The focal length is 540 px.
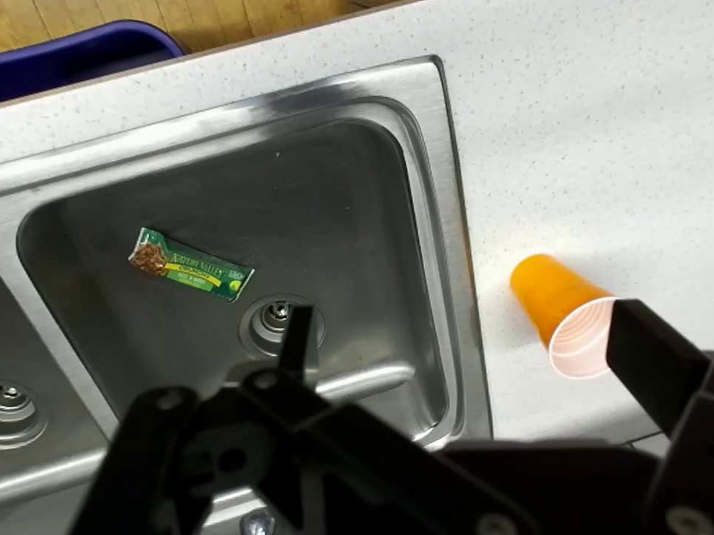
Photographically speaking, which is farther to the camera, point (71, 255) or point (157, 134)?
point (71, 255)

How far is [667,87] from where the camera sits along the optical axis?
513 millimetres

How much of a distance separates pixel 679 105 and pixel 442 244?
26.5 centimetres

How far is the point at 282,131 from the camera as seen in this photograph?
18.77 inches

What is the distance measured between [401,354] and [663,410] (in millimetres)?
627

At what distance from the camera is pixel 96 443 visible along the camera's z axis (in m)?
0.759

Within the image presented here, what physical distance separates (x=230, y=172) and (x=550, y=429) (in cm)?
52.5

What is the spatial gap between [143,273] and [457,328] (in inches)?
14.67

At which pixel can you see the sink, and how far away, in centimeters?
(448,245), 55.3 centimeters

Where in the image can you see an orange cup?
(550, 296)

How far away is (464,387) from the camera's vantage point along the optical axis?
2.143 feet

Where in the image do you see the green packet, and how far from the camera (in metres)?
(196, 266), 0.646 metres

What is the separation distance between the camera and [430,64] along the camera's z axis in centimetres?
46.0

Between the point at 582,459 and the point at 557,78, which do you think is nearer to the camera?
the point at 582,459

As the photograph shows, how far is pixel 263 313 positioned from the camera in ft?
2.364

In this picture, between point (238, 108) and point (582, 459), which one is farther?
point (238, 108)

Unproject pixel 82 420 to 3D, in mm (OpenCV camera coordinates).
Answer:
(-371, 206, 737)

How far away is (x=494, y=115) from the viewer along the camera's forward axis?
0.497 m

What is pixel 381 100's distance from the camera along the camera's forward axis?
47.2 centimetres

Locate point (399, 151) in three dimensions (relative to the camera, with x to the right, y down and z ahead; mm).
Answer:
(39, -108, 504)
